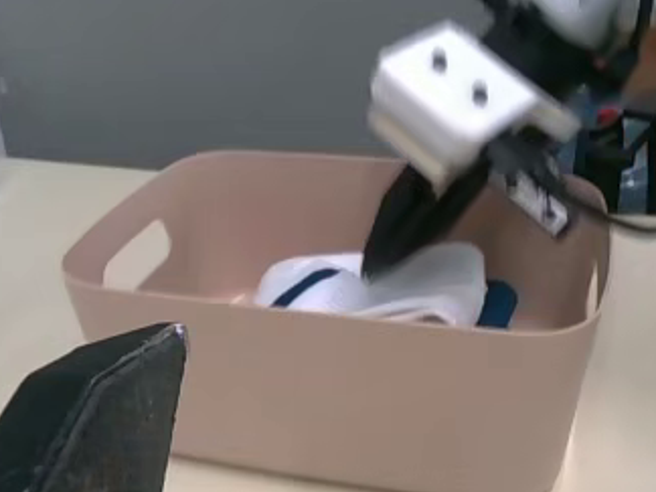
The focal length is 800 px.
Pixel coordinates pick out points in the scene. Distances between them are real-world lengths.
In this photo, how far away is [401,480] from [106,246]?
0.634 ft

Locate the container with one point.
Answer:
[349,391]

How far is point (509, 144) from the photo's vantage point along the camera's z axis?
29.4cm

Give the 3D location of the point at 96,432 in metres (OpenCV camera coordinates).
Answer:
(-0.020, 0.017, 0.073)

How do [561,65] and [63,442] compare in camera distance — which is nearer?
[63,442]

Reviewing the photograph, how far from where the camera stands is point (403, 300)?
37.5 centimetres

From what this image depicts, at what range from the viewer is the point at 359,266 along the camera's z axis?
16.31 inches

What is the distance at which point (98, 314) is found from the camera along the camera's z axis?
1.178 ft

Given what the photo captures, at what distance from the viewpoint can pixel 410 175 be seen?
38.2cm

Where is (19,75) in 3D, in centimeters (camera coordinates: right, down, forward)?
(-33.6, -18.6, 91.7)

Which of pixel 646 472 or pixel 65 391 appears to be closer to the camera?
pixel 65 391

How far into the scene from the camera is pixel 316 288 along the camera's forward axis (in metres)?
0.394

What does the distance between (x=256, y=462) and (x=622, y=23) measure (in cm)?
24.8

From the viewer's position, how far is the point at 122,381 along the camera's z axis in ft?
0.265

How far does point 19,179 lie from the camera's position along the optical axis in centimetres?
77.0

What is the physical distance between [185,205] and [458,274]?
0.579ft

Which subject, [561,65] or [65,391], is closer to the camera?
[65,391]

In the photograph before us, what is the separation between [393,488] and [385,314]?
7.7 cm
